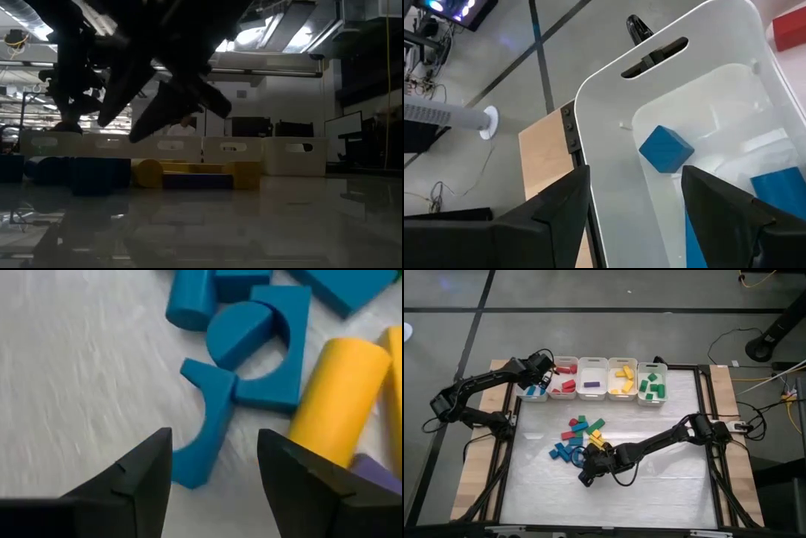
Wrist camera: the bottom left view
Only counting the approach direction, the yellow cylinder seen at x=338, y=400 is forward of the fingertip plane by 1.5 cm.
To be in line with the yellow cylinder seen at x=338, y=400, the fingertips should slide 5.2 cm to the right.
